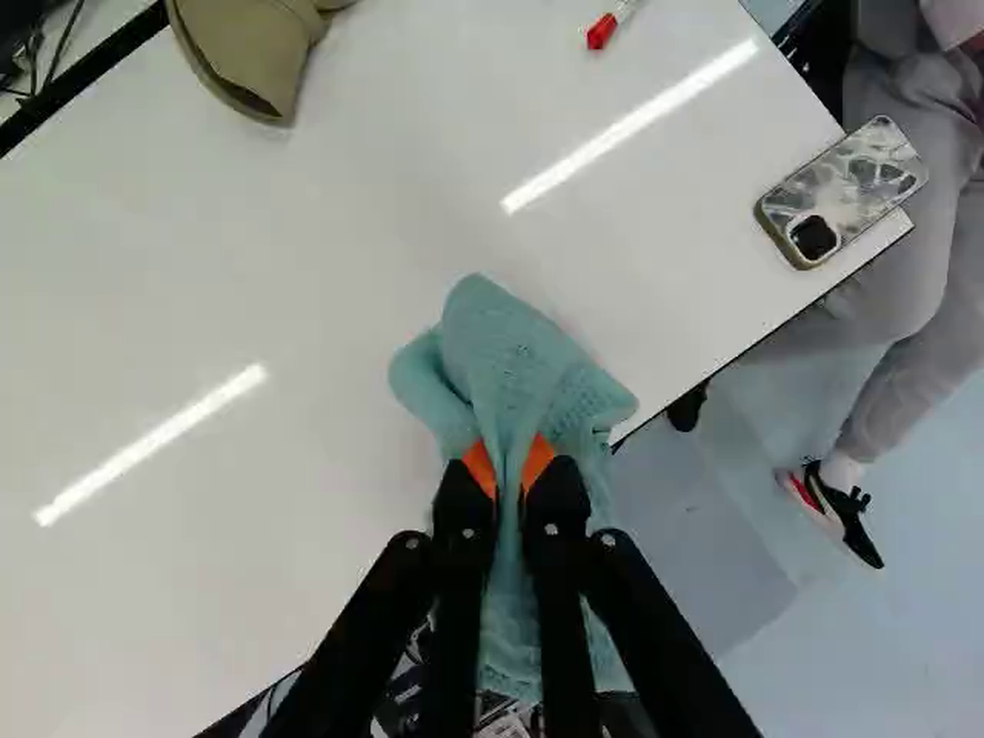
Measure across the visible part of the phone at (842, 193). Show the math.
Physical size ≈ 7.9 cm
Endpoints: (816, 157), (867, 228)
Size in the image = sqrt((867 - 816)^2 + (228 - 157)^2) = 87 px
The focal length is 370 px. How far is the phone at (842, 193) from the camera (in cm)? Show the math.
Distance = focal length * physical size / size in the image = 370 * 7.9 / 87 = 33.6 cm
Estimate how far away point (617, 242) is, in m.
0.335
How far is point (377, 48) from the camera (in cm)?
34.5
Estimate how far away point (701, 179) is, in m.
0.337
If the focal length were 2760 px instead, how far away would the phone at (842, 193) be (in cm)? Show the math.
Distance = focal length * physical size / size in the image = 2760 * 7.9 / 87 = 250.6 cm
